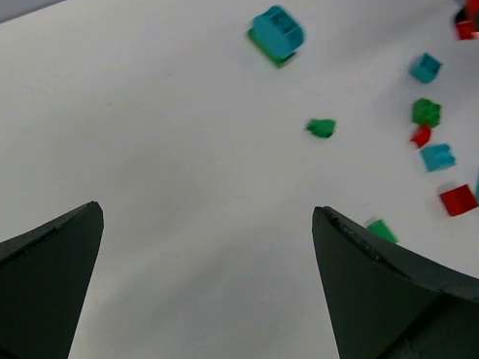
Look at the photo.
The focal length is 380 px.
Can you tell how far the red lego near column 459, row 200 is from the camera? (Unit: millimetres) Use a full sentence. The image puts the red lego near column 459, row 200 at a depth of 475 millimetres.
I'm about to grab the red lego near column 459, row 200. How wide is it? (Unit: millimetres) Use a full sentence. The red lego near column 459, row 200 has a width of 37 millimetres.
